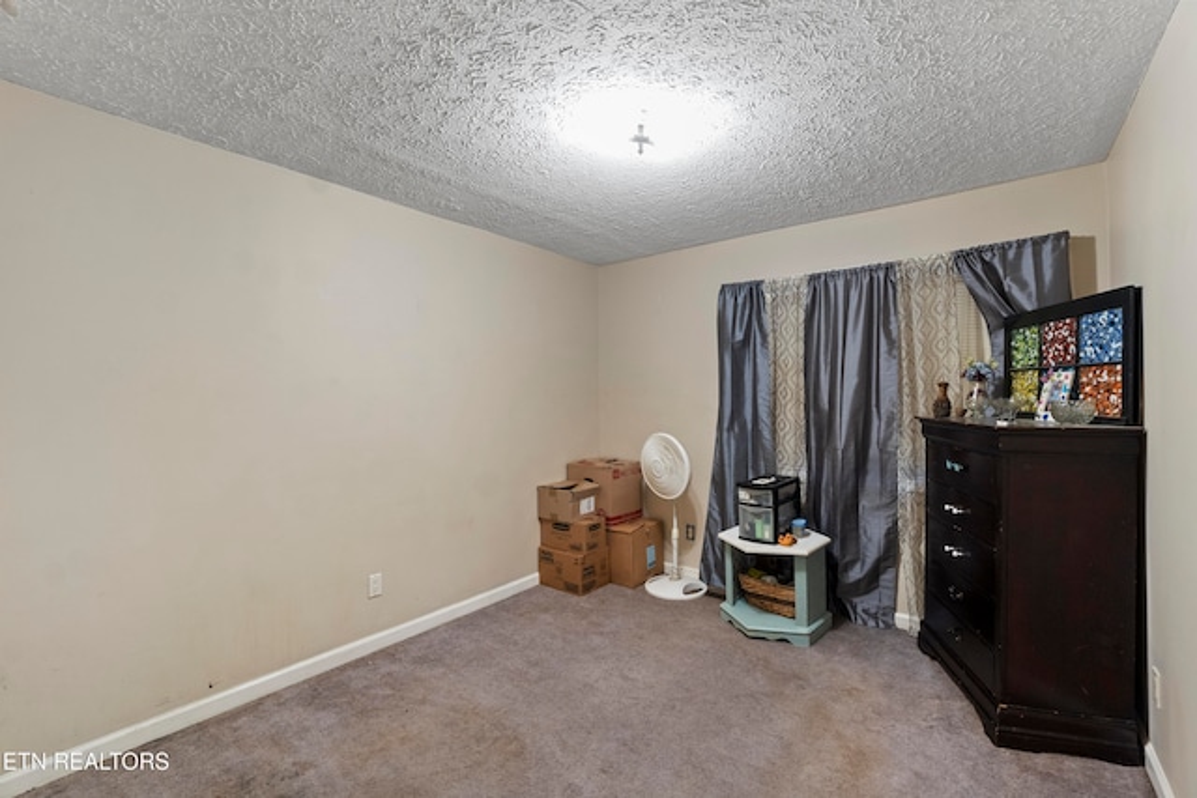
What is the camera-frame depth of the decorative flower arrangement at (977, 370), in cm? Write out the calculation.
Opposite edges: (963, 370), (996, 373)
Actual span parallel to the image plane ≈ 15.8 cm
Span in pixels = √((996 − 963)² + (373 − 370)²) = 33 px
Focal length ≈ 550 px
Distance from the camera = focal length × actual span / span in pixels = 550 × 15.8 / 33 = 263.3 cm
